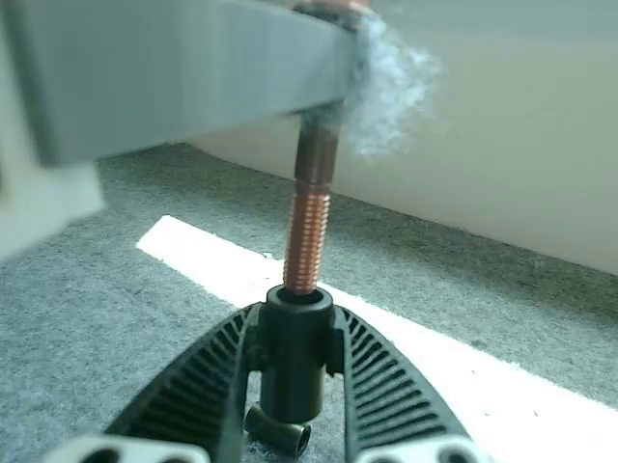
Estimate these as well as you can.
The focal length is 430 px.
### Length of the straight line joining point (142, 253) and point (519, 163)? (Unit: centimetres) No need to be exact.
38 centimetres

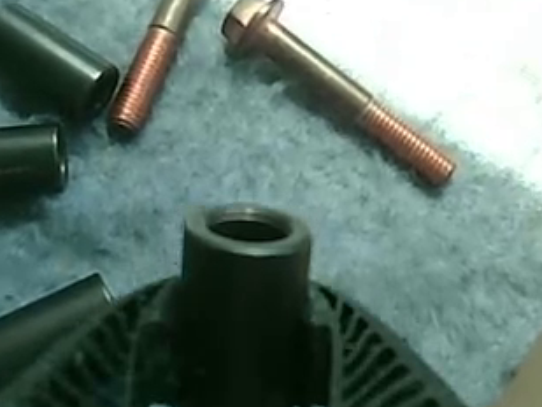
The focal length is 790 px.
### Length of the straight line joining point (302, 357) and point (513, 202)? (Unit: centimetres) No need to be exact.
12 centimetres

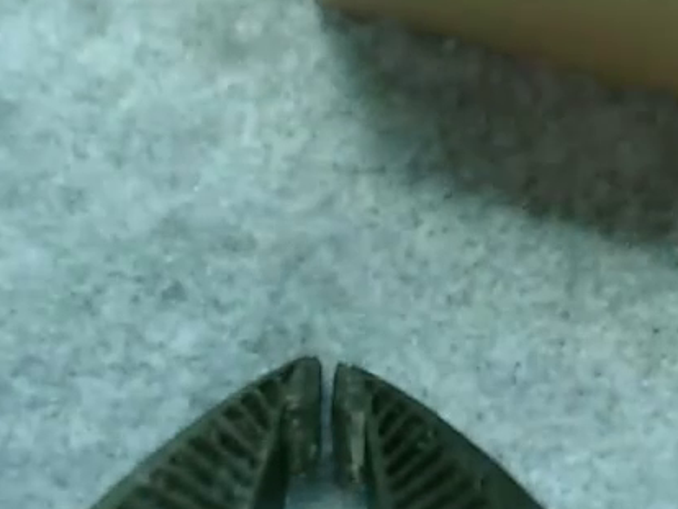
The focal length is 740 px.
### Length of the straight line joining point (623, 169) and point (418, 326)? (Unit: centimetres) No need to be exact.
4 centimetres

